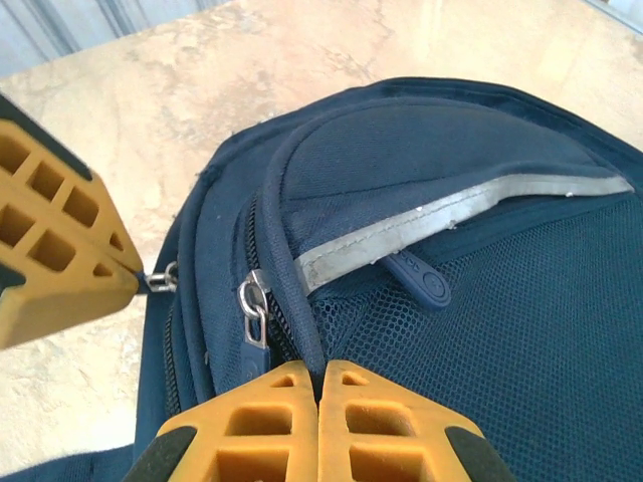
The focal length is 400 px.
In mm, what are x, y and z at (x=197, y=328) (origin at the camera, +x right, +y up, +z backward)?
(-37, -27, -119)

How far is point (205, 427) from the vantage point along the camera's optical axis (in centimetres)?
6.4

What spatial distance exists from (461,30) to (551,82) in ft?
0.36

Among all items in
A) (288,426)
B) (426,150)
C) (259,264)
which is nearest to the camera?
(288,426)

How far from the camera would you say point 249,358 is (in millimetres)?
102

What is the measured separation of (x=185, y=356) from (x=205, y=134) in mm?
288

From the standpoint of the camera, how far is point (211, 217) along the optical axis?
0.14 metres

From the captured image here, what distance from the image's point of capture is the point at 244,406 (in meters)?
0.07

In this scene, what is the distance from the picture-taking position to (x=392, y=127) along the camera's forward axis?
0.15 metres

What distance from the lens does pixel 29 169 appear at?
11.1cm

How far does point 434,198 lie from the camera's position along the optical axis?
0.14 m

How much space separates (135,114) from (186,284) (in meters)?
0.33

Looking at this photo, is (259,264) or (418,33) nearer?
(259,264)

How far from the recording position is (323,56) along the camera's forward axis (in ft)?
1.34

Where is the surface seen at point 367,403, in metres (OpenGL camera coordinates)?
(0.009, -0.030, -0.072)

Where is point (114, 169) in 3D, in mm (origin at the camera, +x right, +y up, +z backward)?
(-186, 63, -357)

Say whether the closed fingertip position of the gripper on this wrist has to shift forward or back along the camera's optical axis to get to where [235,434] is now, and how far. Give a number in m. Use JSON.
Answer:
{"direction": "back", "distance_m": 0.025}

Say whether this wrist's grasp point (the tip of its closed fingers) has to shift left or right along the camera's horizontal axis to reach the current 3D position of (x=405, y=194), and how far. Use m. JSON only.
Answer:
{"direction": "right", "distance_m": 0.028}

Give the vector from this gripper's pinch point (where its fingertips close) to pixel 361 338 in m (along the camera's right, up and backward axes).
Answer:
(0.013, 0.001, -0.034)

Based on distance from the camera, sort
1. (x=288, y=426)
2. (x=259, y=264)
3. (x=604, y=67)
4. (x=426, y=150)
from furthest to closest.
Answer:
(x=604, y=67) > (x=426, y=150) > (x=259, y=264) > (x=288, y=426)

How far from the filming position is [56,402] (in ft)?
0.82

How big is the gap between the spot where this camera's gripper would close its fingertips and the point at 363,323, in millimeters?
38

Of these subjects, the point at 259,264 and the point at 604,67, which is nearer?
the point at 259,264

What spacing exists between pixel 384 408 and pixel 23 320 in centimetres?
9.5

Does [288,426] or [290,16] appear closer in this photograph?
[288,426]

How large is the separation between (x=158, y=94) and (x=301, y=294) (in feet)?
1.27

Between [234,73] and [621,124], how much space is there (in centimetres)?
35.6
